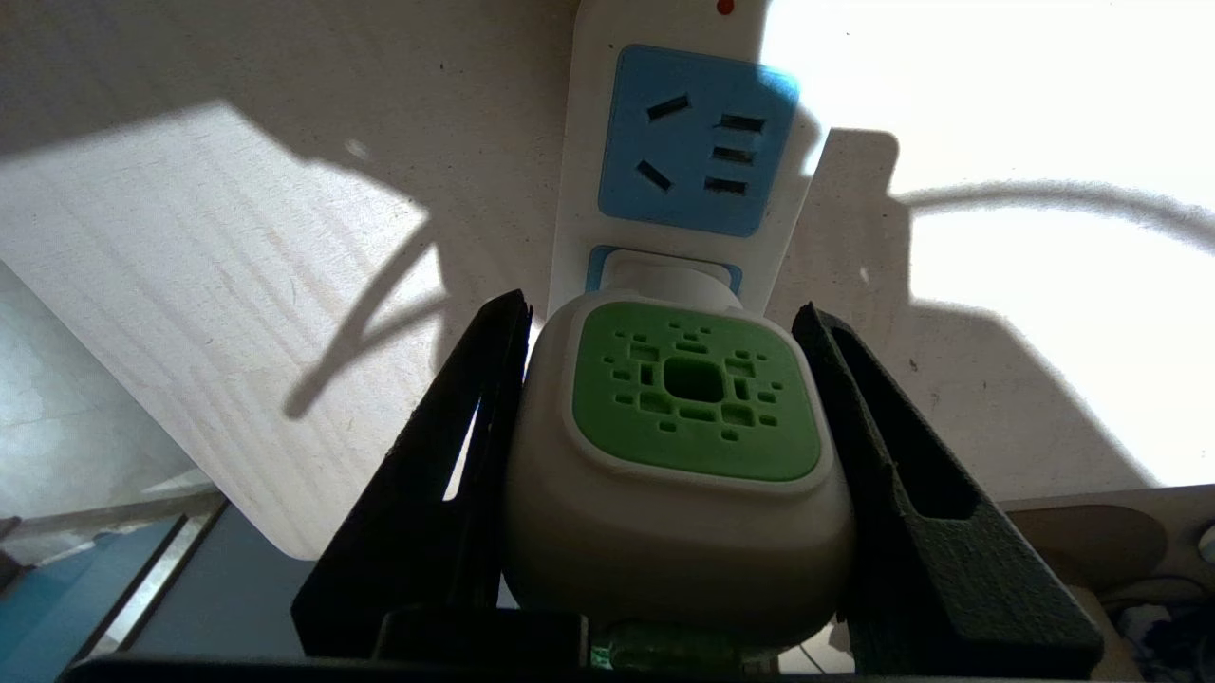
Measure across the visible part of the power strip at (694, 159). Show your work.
Real size ≈ 4.8 cm
Edge pixels: (564, 148), (804, 170)
Size in the image = √((804 - 564)² + (170 - 148)²) = 241 px
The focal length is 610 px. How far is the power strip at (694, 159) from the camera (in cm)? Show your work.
Depth = focal length × real size / size in the image = 610 × 4.8 / 241 = 12.1 cm
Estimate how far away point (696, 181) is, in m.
0.123
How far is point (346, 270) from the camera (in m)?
0.181
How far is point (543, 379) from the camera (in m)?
0.087
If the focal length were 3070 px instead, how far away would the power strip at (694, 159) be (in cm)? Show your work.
Depth = focal length × real size / size in the image = 3070 × 4.8 / 241 = 61.1 cm
